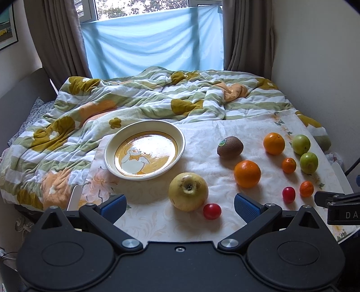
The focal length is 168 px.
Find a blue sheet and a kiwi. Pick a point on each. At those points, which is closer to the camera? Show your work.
Blue sheet: at (153, 45), depth ≈ 125.4 cm
Kiwi: at (229, 147), depth ≈ 35.6 cm
Compare the depths: 35.6 < 125.4
Answer: kiwi
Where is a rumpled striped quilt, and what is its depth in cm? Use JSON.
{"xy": [134, 96], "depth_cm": 93.8}
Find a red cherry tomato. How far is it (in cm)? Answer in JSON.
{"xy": [212, 211], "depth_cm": 27.4}
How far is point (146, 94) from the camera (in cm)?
94.2
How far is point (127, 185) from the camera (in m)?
0.346
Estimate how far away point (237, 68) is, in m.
1.307
